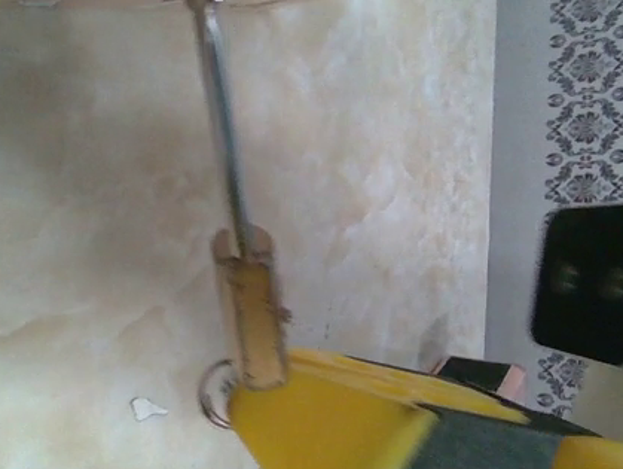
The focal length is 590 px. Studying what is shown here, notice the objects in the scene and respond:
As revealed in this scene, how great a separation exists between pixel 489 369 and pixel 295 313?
0.204m

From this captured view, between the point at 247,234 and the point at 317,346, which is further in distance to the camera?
the point at 317,346

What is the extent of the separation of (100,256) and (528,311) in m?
0.533

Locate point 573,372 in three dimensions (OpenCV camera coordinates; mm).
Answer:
(251, 134, 585)

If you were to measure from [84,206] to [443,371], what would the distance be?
0.314 meters

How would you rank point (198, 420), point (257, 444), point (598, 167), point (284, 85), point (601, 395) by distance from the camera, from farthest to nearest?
point (598, 167) → point (284, 85) → point (198, 420) → point (601, 395) → point (257, 444)

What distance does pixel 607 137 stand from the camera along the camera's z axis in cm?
58.8

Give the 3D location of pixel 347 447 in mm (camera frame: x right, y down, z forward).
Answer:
(7, 41, 112)

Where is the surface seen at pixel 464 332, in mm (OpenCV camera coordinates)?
(123, 80, 488)

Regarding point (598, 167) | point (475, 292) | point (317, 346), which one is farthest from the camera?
point (598, 167)

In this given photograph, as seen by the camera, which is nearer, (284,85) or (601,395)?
(601,395)

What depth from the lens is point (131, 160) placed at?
166 millimetres

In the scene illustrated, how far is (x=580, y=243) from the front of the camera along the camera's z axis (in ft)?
0.544

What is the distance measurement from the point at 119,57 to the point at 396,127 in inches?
8.41

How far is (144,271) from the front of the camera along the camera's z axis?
17.1cm

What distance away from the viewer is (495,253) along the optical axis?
625 millimetres

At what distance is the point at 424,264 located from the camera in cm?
39.7

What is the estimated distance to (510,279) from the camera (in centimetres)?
61.6

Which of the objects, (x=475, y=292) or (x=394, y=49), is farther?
(x=475, y=292)

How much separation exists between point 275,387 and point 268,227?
11.3 cm

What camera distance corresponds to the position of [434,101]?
0.410 metres

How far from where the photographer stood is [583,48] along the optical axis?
23.75 inches

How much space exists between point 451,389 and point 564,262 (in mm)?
49
